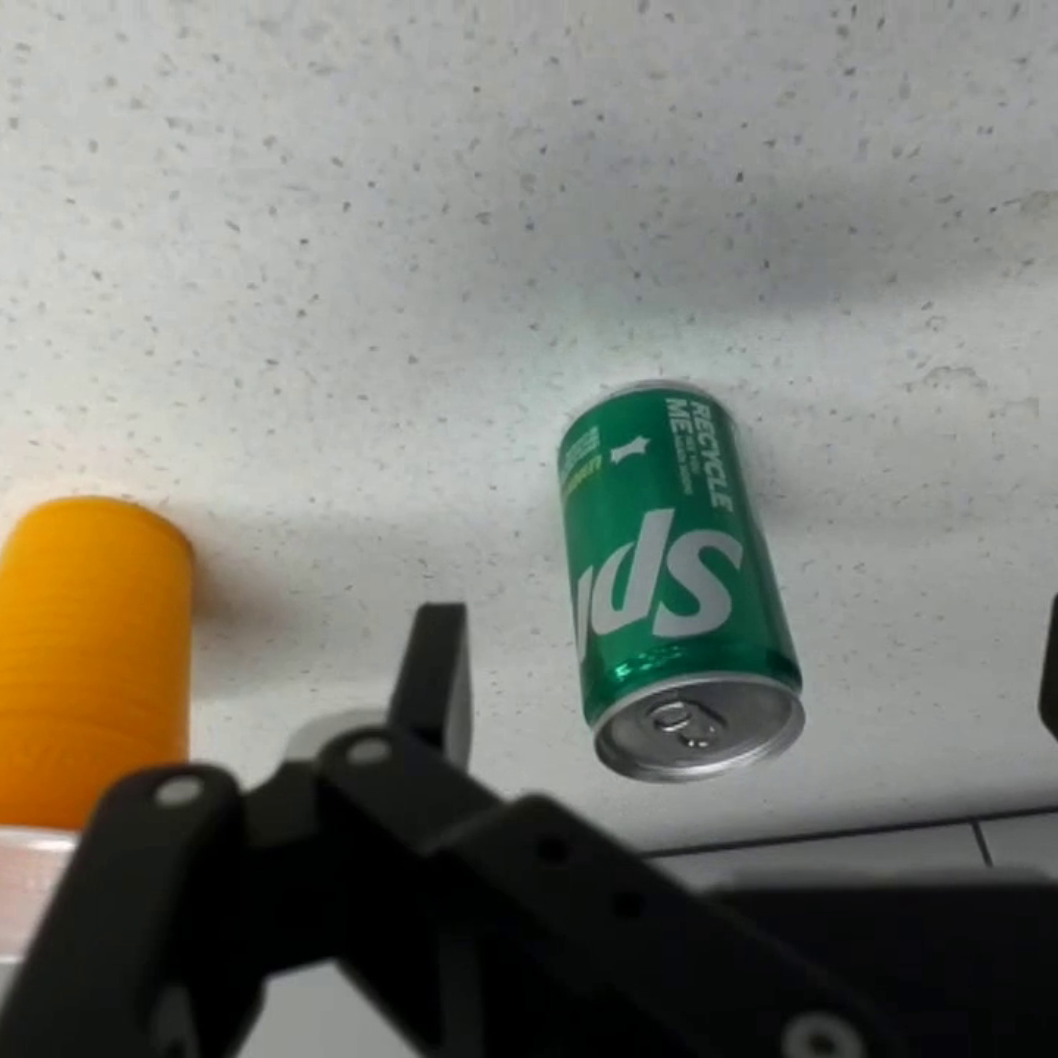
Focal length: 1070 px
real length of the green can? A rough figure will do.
approx. 111 millimeters
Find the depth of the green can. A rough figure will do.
approx. 259 millimeters
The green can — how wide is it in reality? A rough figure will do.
approx. 53 millimeters
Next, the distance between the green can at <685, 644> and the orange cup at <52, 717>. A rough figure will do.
approx. 163 millimeters
